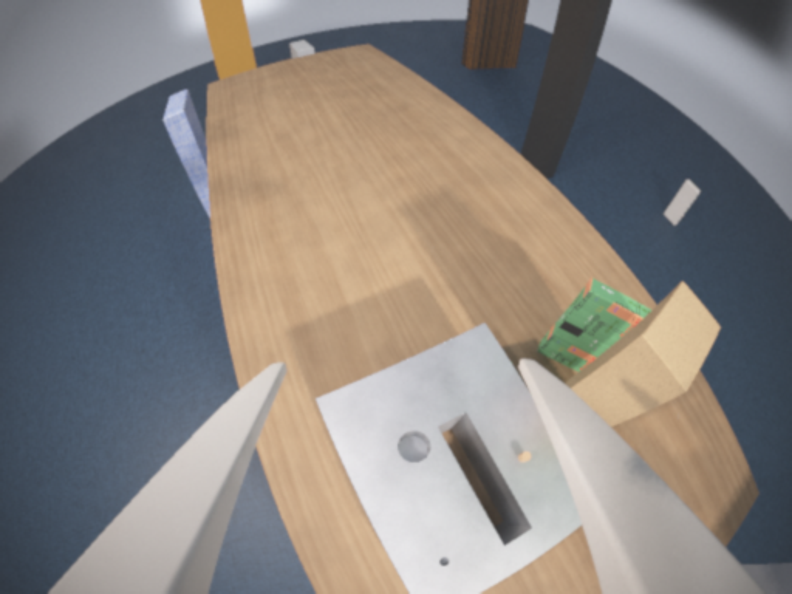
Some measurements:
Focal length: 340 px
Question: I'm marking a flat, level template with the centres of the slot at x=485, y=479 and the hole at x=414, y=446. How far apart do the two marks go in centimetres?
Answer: 6.2

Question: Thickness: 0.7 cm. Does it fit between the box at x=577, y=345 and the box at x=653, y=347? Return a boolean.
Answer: true

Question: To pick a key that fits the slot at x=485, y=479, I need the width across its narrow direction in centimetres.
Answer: 2.6

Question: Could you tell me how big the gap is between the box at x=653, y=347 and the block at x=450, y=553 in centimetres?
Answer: 1.9

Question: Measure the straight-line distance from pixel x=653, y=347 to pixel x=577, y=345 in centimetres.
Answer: 17.0

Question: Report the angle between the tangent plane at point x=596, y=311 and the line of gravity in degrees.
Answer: 0

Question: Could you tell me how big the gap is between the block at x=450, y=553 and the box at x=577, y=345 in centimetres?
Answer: 7.3

